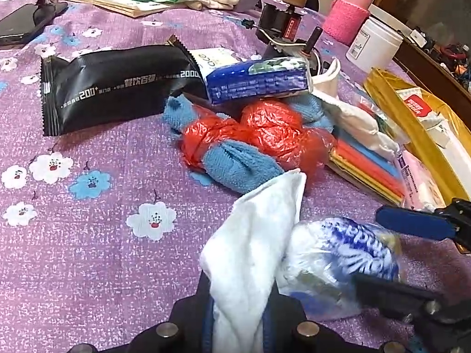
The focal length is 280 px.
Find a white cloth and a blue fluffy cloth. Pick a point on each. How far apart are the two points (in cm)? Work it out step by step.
White cloth: at (242, 256), depth ~ 10.3 cm
Blue fluffy cloth: at (235, 165), depth ~ 15.8 cm
Difference in the image plane ~ 4.1 cm
Depth difference = 15.8 - 10.3 = 5.5 cm
Distance = sqrt(difference in the image plane**2 + depth difference**2) = sqrt(4.1**2 + 5.5**2) = 6.9 cm
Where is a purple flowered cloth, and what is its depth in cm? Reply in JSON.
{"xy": [18, 245], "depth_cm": 10.6}
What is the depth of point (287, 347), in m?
0.074
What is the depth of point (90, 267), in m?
0.116
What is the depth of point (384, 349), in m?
0.066
